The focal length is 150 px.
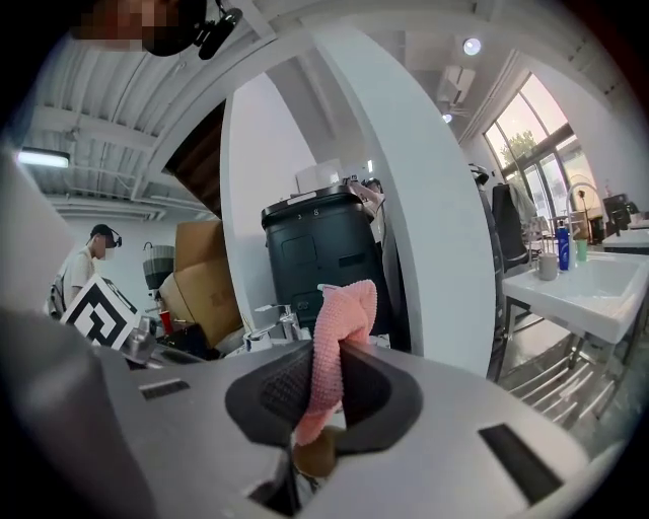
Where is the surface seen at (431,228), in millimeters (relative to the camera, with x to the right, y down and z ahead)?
(235, -78, 300)

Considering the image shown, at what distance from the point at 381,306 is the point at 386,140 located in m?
0.619

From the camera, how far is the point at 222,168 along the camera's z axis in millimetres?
777

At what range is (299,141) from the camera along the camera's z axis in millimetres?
2178

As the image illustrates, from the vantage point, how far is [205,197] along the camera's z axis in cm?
187.7

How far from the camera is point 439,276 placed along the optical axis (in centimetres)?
30.1

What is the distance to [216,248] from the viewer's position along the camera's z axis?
813mm

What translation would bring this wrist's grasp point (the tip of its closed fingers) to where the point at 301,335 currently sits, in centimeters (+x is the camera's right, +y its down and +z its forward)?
(-5.3, 11.9, 23.8)

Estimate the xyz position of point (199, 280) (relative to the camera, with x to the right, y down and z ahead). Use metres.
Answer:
(-0.707, 0.094, 0.703)

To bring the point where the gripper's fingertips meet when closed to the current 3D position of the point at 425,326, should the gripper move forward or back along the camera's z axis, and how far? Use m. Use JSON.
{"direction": "forward", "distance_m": 0.210}

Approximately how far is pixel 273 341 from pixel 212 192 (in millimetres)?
2460

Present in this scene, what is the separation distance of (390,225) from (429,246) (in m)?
0.597

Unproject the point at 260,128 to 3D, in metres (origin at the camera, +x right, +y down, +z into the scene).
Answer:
(-0.634, -1.290, 1.107)

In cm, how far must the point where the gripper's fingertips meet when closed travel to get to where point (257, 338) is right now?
22.6

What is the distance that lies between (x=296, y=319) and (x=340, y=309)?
29.0 centimetres

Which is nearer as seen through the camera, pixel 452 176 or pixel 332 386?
pixel 332 386

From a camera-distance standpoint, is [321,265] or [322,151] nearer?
[321,265]

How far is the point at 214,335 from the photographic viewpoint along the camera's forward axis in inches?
27.73

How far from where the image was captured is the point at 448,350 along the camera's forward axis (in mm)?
299

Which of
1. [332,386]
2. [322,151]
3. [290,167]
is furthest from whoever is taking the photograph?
[322,151]

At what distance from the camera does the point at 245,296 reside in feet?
2.494

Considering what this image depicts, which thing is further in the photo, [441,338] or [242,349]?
[242,349]

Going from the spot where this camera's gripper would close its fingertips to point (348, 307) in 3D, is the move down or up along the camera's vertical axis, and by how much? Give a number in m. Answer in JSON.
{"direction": "up", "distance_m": 0.022}

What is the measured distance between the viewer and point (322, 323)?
9.9 centimetres

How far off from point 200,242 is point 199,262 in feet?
0.385

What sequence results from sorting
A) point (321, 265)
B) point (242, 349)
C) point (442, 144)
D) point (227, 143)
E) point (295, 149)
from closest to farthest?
point (442, 144) → point (242, 349) → point (321, 265) → point (227, 143) → point (295, 149)

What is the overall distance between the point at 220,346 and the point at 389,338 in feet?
3.098
